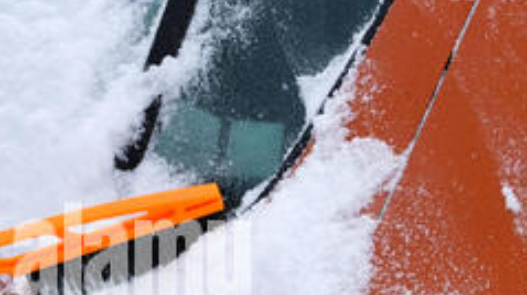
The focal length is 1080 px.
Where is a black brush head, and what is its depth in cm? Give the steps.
Position in the image: (115, 263)
Edge pixels: (31, 293), (226, 216)
Size in pixels = sqrt((226 - 31)**2 + (293 - 216)**2) = 210 px
Real size ~ 19.2 cm
Depth = focal length * real size / size in pixels = 1080 * 19.2 / 210 = 98.7 cm
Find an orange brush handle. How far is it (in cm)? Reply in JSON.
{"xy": [51, 254], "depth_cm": 98.4}
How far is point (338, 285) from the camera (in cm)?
96.1
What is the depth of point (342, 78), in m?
0.98
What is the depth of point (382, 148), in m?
0.97
